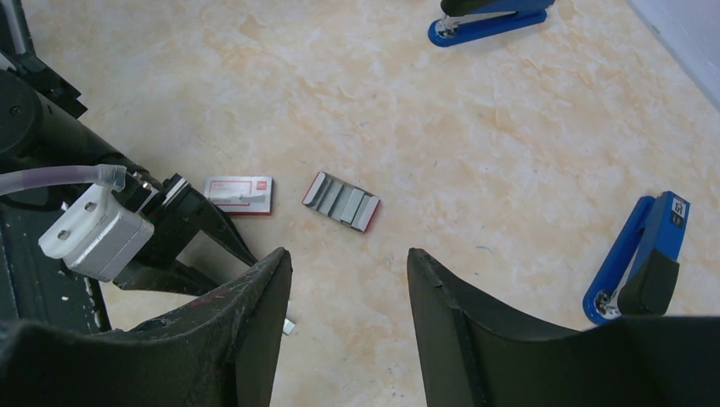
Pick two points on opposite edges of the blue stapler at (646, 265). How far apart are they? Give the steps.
Actual size ~ 6.7 cm
Opposite edges: (612, 246), (675, 281)
Size in pixels = sqrt((675 - 612)**2 + (281 - 246)**2) = 72 px
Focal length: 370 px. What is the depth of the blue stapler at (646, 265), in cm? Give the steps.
Depth = focal length * actual size / size in pixels = 370 * 6.7 / 72 = 34.4 cm
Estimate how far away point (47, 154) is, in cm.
22.9
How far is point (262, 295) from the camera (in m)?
0.104
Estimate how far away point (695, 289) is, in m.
0.369
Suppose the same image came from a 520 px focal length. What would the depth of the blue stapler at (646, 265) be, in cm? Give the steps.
Depth = focal length * actual size / size in pixels = 520 * 6.7 / 72 = 48.4 cm
